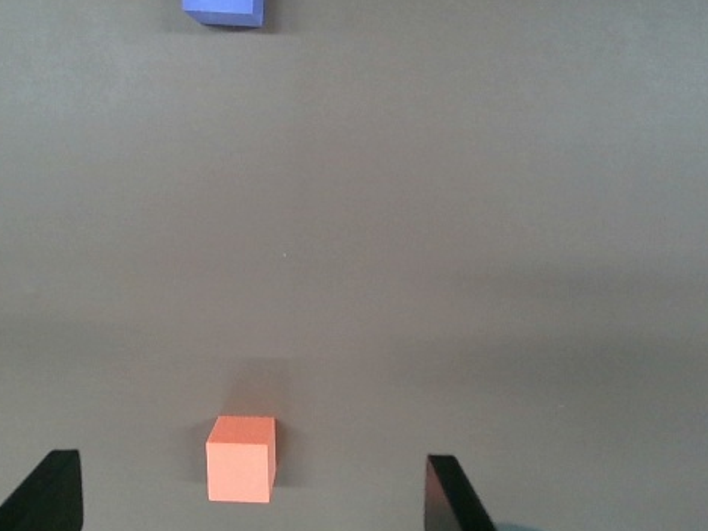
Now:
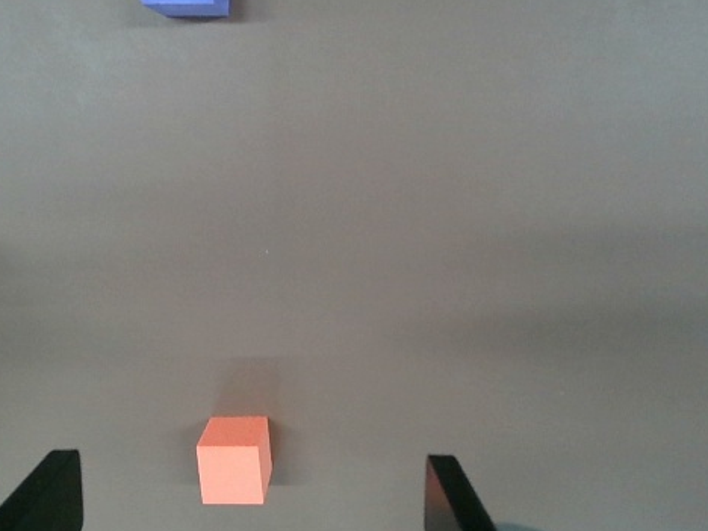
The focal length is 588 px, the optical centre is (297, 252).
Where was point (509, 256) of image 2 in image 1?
[517, 270]
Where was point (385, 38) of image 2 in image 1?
[409, 56]
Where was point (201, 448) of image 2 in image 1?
[210, 445]
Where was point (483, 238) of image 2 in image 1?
[493, 251]
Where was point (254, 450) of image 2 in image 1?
[263, 448]
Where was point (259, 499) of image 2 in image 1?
[265, 498]
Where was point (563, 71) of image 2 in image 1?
[576, 97]
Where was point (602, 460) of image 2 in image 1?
[598, 473]
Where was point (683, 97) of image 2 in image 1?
[686, 127]
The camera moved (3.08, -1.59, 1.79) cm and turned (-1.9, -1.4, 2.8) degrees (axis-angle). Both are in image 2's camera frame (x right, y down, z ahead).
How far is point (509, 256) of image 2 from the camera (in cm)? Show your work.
In image 1: (517, 270)
Lens distortion: small
Without the rotation = (517, 270) rotated by (1.9, 1.4, -2.8) degrees = (534, 239)
Disparity in x = 534 - 509 = 25 px
Pixels from centre = 534 - 297 = 237 px
Depth = (focal length * move right - pixels from centre * move ahead) / disparity = (588 * 3.08 - 237 * 1.79) / 25 = (1811.04 - 424.23) / 25 = 1386.81 / 25 = 55.5 cm
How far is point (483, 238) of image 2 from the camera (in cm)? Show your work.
In image 1: (493, 251)
Lens distortion: small
Without the rotation = (493, 251) rotated by (1.9, 1.4, -2.8) degrees = (509, 221)
Disparity in x = 509 - 483 = 26 px
Pixels from centre = 509 - 297 = 212 px
Depth = (focal length * move right - pixels from centre * move ahead) / disparity = (588 * 3.08 - 212 * 1.79) / 26 = (1811.04 - 379.48) / 26 = 1431.56 / 26 = 55.1 cm
